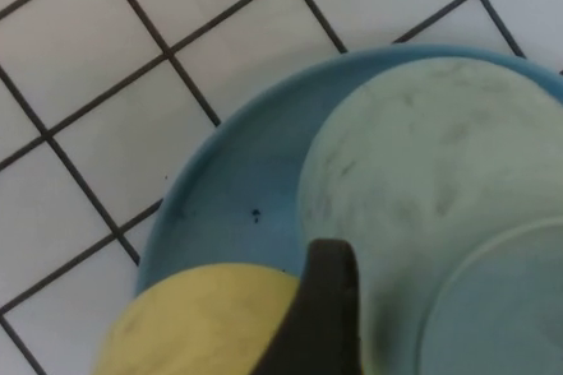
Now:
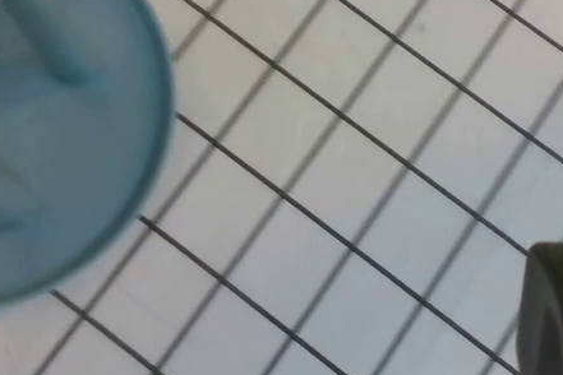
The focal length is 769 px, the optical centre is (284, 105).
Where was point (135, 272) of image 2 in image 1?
out of view
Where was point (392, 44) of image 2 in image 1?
out of view
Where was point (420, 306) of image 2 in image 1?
out of view
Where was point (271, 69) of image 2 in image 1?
out of view
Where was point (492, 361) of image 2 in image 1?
out of view
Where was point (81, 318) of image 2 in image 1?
out of view
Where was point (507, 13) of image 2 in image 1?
out of view
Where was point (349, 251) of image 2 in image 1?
out of view
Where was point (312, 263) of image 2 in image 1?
out of view
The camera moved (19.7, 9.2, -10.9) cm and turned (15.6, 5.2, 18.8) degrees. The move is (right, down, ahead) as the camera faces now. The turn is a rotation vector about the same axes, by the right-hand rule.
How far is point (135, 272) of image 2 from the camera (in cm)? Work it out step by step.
Same point in image 1: out of view, so can't triangulate
Depth ≈ 35.6 cm
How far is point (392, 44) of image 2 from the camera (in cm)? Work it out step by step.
Same point in image 1: out of view, so can't triangulate
Depth ≈ 39.2 cm
